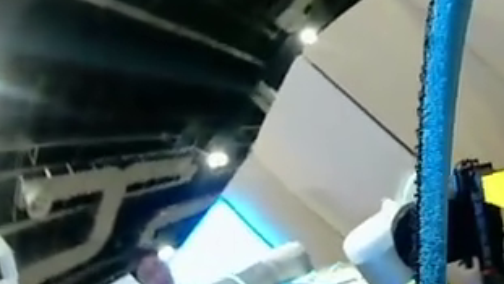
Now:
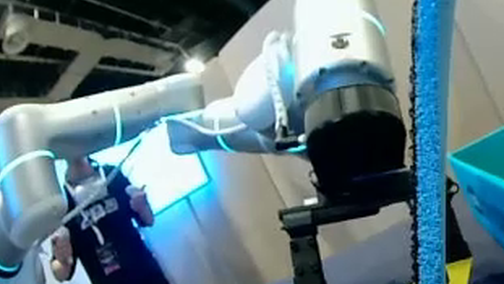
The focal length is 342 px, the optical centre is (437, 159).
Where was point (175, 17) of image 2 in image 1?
[180, 123]
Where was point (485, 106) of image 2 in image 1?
out of view
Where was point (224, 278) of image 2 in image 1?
out of view
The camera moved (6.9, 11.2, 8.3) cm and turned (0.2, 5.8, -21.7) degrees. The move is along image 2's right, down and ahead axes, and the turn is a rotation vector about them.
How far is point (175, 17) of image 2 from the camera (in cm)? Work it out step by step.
Same point in image 1: (180, 123)
Lens distortion: too large to triangulate
Depth ≈ 417.0 cm
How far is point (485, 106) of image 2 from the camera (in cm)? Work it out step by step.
Same point in image 1: out of view, so can't triangulate
Depth ≈ 185.3 cm
